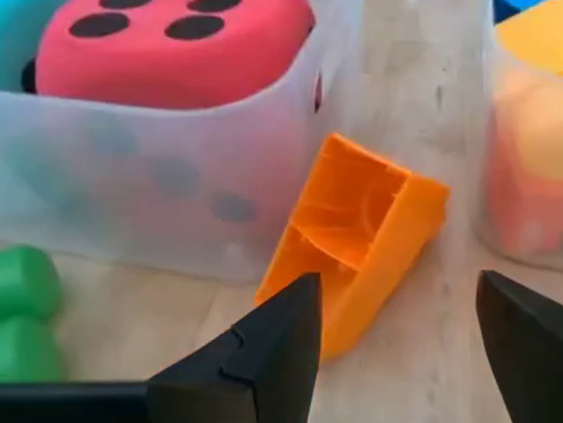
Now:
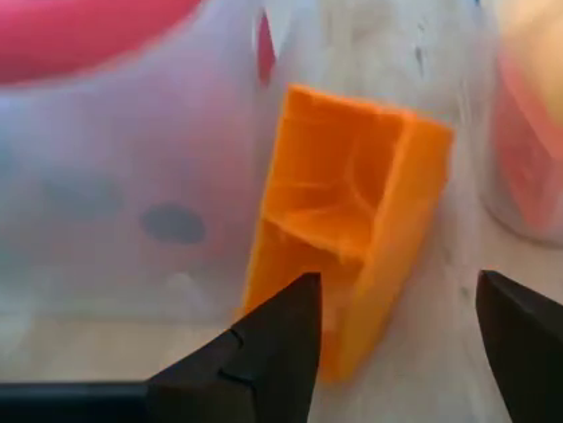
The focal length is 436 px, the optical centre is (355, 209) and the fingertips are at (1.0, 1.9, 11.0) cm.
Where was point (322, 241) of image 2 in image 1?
[329, 251]
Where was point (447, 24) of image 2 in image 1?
[465, 70]
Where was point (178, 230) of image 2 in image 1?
[236, 213]
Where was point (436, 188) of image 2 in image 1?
[426, 226]
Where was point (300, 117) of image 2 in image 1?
[333, 157]
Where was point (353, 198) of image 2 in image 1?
[362, 223]
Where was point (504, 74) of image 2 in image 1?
[497, 125]
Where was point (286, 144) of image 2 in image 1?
[319, 175]
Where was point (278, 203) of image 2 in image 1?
[303, 217]
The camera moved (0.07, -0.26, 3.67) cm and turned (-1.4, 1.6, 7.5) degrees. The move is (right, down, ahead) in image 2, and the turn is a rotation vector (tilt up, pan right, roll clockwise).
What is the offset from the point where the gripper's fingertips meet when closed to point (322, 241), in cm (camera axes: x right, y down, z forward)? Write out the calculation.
Same point in image 1: (329, 251)
Lens distortion: small
With the camera's turn undone = (329, 251) rotated by (1.4, -1.6, -7.5) degrees = (322, 244)
Parallax in y = 244 − 241 = 3 px, too small to triangulate
Estimated depth ≈ 9.7 cm
Right of the camera = (x − centre x) × depth / focal length = (322 − 355) × 9.7 / 436 = -0.7 cm
Down from the camera = (y − centre y) × depth / focal length = (241 − 209) × 9.7 / 436 = 0.7 cm
Offset = (right, down, depth) − fingertips = (-0.7, 0.7, 9.7) − (1.0, 1.9, 11.0) = (-1.7, -1.2, -1.3) cm
Between the fingers? maybe
